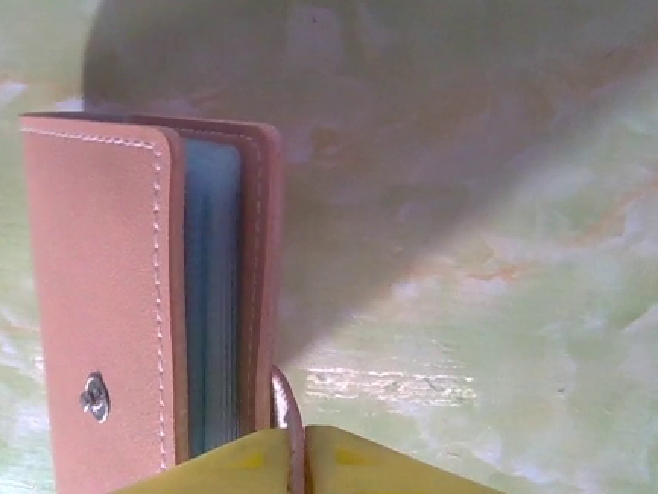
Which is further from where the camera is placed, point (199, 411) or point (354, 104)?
point (354, 104)

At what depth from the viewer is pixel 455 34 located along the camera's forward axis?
0.135 meters

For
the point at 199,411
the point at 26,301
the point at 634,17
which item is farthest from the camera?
the point at 26,301

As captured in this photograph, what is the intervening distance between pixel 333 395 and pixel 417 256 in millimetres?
44

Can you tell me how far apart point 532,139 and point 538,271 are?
33 mm

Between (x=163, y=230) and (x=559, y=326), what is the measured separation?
0.108m

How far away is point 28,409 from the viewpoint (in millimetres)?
164

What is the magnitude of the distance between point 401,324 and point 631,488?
7.7cm

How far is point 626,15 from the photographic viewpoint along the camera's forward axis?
13.4 cm

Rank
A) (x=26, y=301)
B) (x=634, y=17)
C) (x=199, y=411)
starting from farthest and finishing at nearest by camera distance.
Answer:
(x=26, y=301) → (x=634, y=17) → (x=199, y=411)

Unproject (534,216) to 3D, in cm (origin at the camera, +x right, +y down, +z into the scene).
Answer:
(4.9, -0.7, 14.6)

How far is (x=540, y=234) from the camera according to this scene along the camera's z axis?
147 mm

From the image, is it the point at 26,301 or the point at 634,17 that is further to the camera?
the point at 26,301

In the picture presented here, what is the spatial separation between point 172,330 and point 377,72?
0.262 ft

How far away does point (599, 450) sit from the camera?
16.2cm

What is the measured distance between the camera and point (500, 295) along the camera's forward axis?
0.497 ft

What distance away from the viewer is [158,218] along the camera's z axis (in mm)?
87

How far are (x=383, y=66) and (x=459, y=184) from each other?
0.034 m

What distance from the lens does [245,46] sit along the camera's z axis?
13.7cm

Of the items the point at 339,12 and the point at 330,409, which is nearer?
the point at 339,12

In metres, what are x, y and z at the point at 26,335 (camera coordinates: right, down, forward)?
(-0.083, 0.024, 0.158)

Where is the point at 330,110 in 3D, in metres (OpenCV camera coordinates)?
(0.000, -0.033, 0.140)

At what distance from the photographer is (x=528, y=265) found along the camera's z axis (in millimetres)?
149
